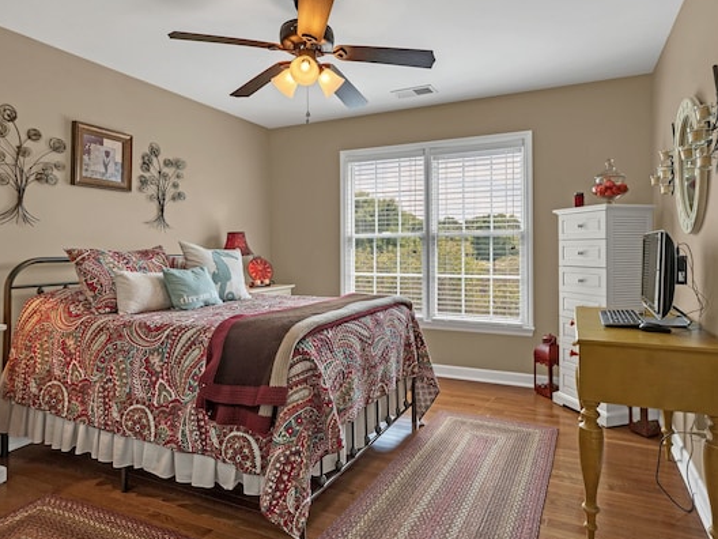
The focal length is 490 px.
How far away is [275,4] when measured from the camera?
109 inches

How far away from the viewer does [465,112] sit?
4.65 m

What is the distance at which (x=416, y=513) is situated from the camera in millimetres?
2326

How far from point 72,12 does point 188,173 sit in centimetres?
177

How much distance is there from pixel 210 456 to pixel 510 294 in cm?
317

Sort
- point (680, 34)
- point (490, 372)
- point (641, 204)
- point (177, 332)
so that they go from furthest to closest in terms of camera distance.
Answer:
point (490, 372)
point (641, 204)
point (680, 34)
point (177, 332)

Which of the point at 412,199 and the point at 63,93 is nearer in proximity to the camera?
the point at 63,93

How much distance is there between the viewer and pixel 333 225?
5331 mm

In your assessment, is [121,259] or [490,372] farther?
[490,372]

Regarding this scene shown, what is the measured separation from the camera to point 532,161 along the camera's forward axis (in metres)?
4.40

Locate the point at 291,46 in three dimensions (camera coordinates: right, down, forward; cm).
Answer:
(-36, -119, 257)

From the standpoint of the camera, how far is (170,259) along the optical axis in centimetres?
358

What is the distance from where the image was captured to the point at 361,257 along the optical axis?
5271mm

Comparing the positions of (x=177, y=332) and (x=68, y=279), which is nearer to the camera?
(x=177, y=332)

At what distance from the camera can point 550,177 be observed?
435cm

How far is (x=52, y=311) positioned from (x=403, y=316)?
2.11 meters

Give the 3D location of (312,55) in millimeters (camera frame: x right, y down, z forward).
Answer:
(-253, -1152, 2600)

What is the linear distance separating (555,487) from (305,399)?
1463mm

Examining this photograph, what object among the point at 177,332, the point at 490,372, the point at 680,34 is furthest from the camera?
the point at 490,372

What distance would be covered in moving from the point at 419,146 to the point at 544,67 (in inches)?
54.1

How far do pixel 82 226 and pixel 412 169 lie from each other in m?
3.01

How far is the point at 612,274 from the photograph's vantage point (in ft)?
11.5

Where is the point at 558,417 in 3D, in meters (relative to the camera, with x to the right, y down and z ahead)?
(1.45, 1.07, 3.64)
